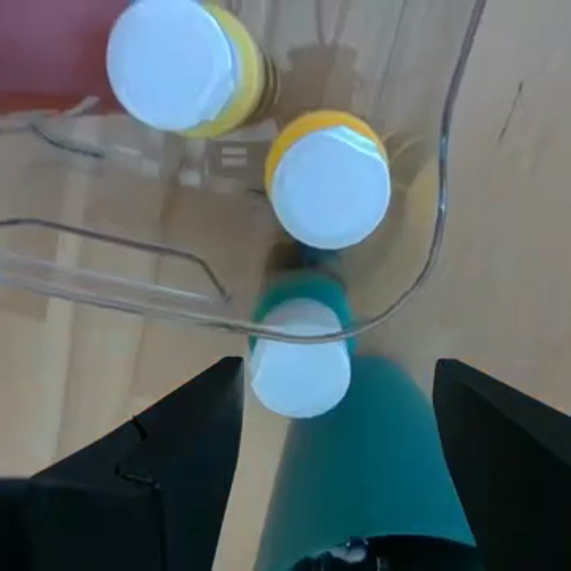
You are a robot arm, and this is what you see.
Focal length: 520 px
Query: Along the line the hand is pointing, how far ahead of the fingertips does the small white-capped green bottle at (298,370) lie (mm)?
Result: 23
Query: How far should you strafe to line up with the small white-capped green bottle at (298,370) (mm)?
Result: left 8
